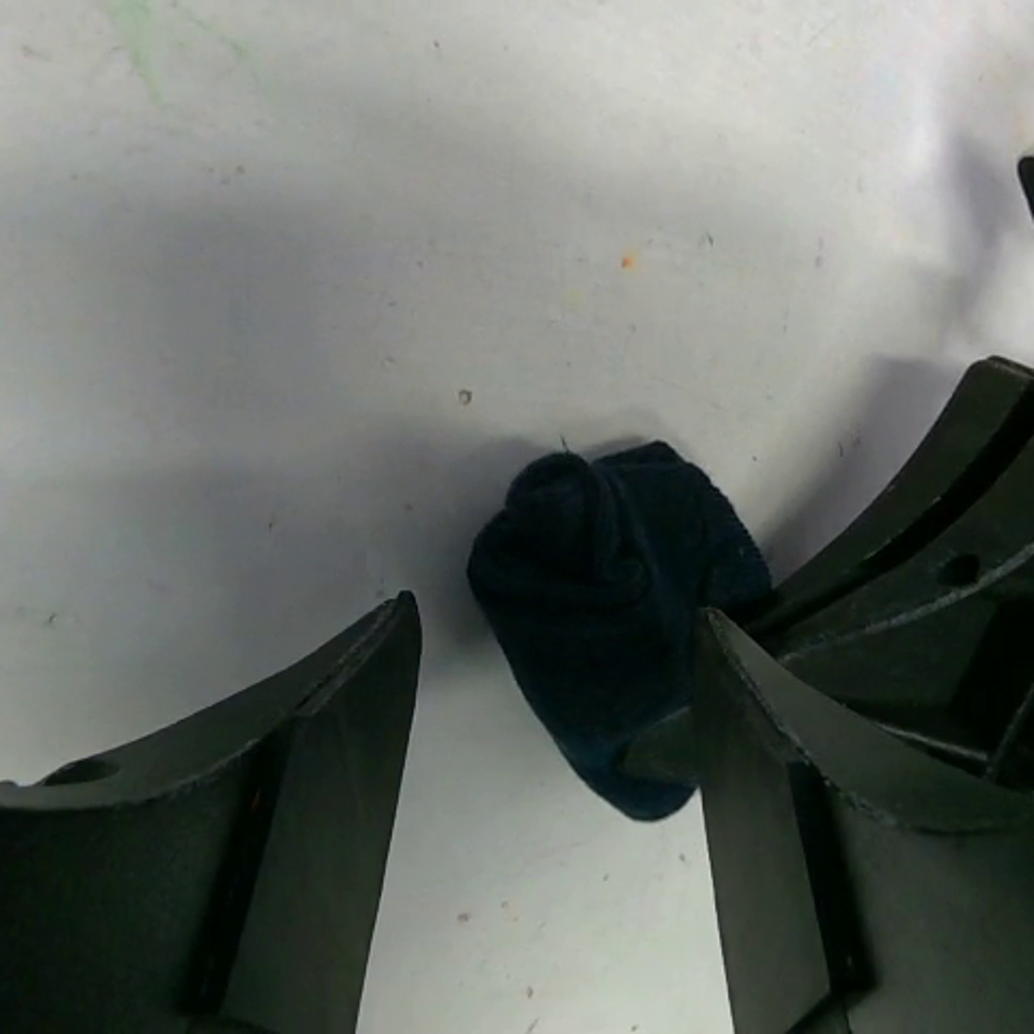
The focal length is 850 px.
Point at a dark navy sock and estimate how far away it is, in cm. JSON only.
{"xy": [593, 571], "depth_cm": 15.7}
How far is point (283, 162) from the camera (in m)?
0.126
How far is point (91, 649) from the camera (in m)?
0.132
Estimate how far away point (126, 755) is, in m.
0.081
